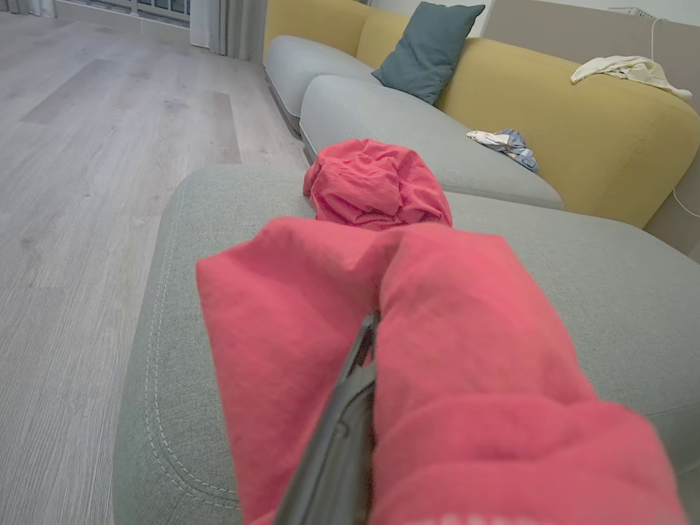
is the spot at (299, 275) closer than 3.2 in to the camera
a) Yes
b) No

b) No

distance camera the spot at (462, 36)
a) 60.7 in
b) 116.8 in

a) 60.7 in

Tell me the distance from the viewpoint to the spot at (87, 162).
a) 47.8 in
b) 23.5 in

a) 47.8 in

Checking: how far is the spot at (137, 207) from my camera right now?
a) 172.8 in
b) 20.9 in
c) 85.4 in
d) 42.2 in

d) 42.2 in

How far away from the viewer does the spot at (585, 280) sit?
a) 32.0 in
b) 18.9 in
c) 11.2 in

b) 18.9 in

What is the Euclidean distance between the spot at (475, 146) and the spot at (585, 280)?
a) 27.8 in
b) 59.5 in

a) 27.8 in

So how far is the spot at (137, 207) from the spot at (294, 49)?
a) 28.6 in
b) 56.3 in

b) 56.3 in

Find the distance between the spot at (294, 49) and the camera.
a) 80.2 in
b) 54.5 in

a) 80.2 in

